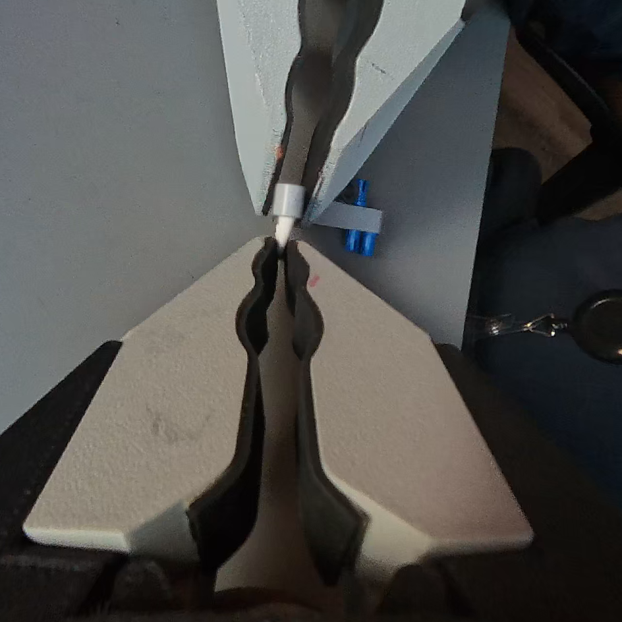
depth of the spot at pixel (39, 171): 13 centimeters.
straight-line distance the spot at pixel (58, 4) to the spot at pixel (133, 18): 2 centimeters.
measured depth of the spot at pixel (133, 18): 16 centimeters.
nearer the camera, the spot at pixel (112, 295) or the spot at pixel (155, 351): The spot at pixel (155, 351).
